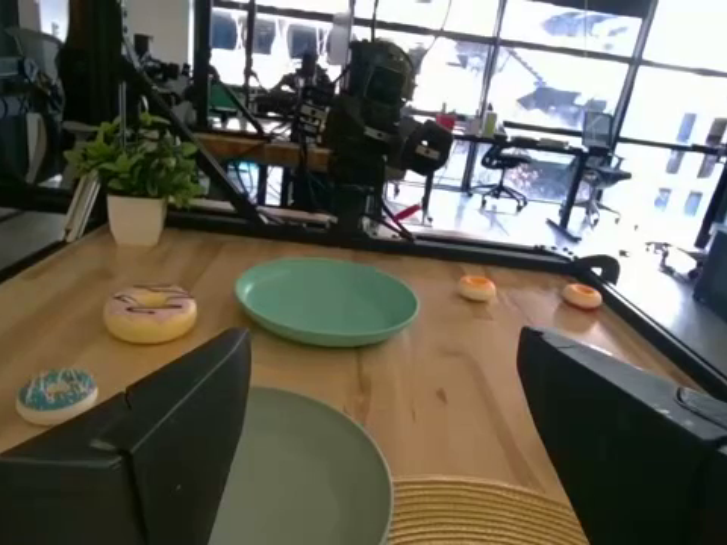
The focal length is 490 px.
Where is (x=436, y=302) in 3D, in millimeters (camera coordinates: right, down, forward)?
(90, 36, 611)

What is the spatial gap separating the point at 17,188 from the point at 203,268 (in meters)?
0.383

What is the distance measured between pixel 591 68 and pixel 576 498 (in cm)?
478.6

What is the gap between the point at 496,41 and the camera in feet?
13.434

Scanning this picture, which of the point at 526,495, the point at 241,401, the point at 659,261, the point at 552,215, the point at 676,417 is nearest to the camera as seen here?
the point at 676,417

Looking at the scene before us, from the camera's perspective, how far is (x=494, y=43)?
161.58 inches

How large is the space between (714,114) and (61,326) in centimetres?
506.9

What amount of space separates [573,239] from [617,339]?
383.5cm

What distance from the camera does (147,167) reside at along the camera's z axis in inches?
24.16

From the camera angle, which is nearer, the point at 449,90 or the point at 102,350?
the point at 102,350

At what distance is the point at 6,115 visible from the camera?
0.756m

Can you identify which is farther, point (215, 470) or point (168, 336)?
point (168, 336)

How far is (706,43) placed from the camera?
13.059 feet

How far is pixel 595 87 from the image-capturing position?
4182 millimetres

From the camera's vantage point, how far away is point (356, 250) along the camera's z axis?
755 millimetres

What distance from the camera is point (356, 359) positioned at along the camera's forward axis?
46.0 cm

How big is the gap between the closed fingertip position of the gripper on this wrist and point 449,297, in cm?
53.3

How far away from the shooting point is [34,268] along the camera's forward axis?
0.539 m

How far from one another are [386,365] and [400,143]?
0.843ft

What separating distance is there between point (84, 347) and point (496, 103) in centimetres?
438.8

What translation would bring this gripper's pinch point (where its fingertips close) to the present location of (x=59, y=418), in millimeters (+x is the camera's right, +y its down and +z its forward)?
(-206, 78, 207)

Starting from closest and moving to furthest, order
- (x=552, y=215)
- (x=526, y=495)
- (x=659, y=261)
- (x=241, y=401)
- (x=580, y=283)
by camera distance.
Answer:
(x=241, y=401) < (x=526, y=495) < (x=580, y=283) < (x=659, y=261) < (x=552, y=215)

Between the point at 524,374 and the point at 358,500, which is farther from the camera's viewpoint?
the point at 358,500

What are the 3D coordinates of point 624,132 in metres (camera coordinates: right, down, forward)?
(2.242, -1.204, 4.272)

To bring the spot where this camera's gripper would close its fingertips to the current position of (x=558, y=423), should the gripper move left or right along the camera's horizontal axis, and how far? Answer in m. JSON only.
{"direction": "right", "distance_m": 0.029}

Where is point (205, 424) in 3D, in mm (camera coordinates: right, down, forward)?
(-25, 24, 78)

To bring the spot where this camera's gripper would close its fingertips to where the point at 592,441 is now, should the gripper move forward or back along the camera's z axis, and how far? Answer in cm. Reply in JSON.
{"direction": "back", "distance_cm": 2.7}
